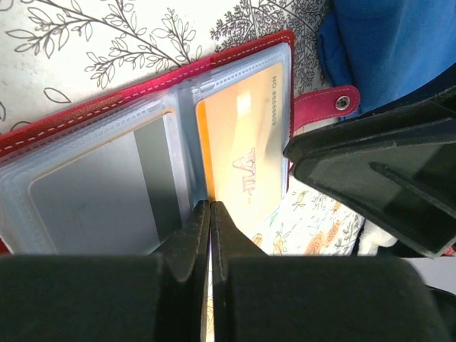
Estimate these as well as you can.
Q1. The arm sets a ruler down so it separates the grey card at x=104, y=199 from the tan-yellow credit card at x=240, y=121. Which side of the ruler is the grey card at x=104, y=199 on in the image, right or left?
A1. Left

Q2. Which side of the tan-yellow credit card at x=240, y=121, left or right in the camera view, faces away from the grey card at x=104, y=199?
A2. Right

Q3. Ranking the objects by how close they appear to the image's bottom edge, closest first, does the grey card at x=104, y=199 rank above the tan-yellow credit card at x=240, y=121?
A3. Yes

